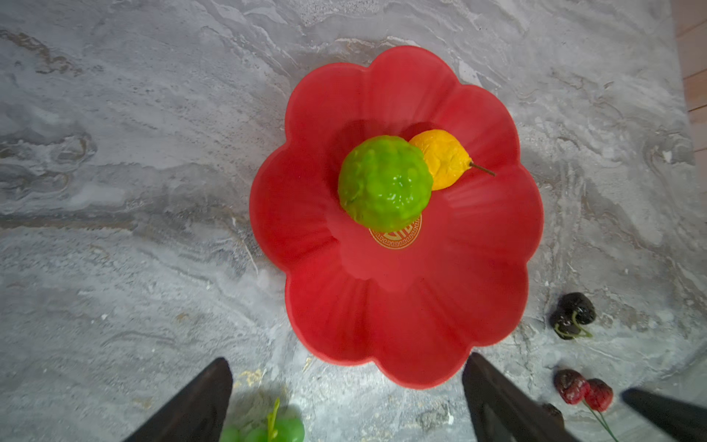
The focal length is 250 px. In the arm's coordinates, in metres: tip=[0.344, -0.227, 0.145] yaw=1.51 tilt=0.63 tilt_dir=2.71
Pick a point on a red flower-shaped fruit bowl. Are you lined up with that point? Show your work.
Red flower-shaped fruit bowl: at (396, 300)
Where the gripper would land if lowered vertically: (312, 318)
Gap right in the picture ≈ 0.085 m
Gap up in the picture ≈ 0.003 m
Picture right, in the arm's axes = (cos(yaw), sin(yaw)) = (cos(1.51), sin(1.51)) = (0.061, 0.998)
Picture up, in the arm's axes = (-sin(yaw), cos(yaw)) = (-0.998, 0.061)
Move = gap right × picture right + gap up × picture up = 0.085 × (0.061, 0.998) + 0.003 × (-0.998, 0.061) = (0.002, 0.085) m
New position = tip + move = (0.344, -0.227) + (0.002, 0.085) = (0.346, -0.142) m
Length of the move = √(0.002² + 0.085²) = 0.085 m
Lined up (within 0.02 m)? 0.085 ≥ 0.02, so no
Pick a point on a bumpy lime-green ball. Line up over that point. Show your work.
Bumpy lime-green ball: at (384, 175)
Where the gripper would land if lowered vertically: (312, 318)
Gap right in the picture ≈ 0.044 m
Gap up in the picture ≈ 0.093 m
Picture right, in the arm's axes = (cos(yaw), sin(yaw)) = (cos(1.51), sin(1.51)) = (0.061, 0.998)
Picture up, in the arm's axes = (-sin(yaw), cos(yaw)) = (-0.998, 0.061)
Move = gap right × picture right + gap up × picture up = 0.044 × (0.061, 0.998) + 0.093 × (-0.998, 0.061) = (-0.090, 0.050) m
New position = tip + move = (0.344, -0.227) + (-0.090, 0.050) = (0.254, -0.177) m
Length of the move = √((-0.090)² + 0.050²) = 0.103 m
Lined up before moving (within 0.02 m)? 0.103 ≥ 0.02, so no
